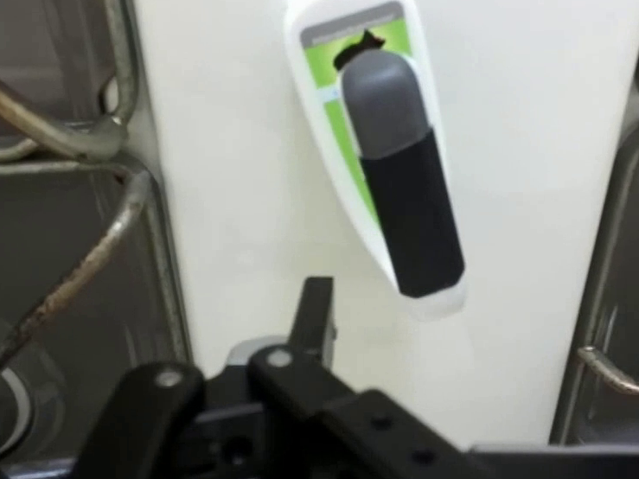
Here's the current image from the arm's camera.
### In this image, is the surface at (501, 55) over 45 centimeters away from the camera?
No

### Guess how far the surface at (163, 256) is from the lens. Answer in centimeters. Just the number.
23.3

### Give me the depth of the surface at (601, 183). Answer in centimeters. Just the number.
24.1

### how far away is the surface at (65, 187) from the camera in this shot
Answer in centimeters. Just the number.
22.8

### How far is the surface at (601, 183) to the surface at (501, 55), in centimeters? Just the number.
7.1

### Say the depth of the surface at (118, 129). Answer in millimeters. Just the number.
199

